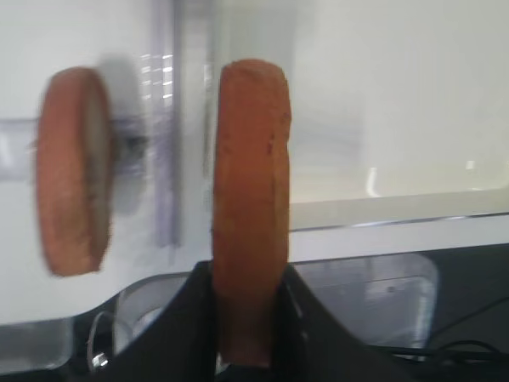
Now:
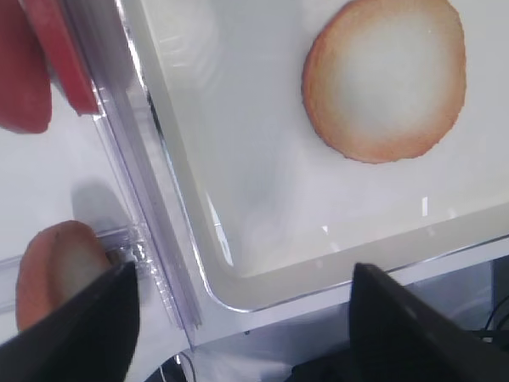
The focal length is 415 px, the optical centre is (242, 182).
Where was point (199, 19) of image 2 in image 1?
out of view
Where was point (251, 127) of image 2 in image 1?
[281, 47]
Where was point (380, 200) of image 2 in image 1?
[379, 156]
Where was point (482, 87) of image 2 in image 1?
[487, 69]
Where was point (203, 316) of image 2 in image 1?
[186, 238]
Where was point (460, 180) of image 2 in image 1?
[452, 155]
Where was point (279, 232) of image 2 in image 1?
hidden
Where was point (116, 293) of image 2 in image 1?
on the gripper
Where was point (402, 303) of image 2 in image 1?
on the gripper
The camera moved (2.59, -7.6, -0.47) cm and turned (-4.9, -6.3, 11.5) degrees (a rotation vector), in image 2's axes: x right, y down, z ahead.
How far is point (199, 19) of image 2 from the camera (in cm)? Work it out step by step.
Match in image 1: out of view, so can't triangulate
Estimated depth ≈ 22.2 cm
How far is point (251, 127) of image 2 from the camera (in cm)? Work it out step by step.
Match in image 1: (281, 47)
Lens distortion: small
With the camera's turn undone = (281, 47) rotated by (4.9, 6.3, -11.5) degrees = (297, -5)
Shift in y = -5 - 127 = -132 px
Pixels from centre = -5 - 182 = -187 px
Depth = (focal length × move down - pixels from centre × move ahead) / shift = (415 × (-7.6) - (-187) × (-0.47)) / (-132) = (-3154 - 87.89) / (-132) = -3241.89 / (-132) = 24.6 cm
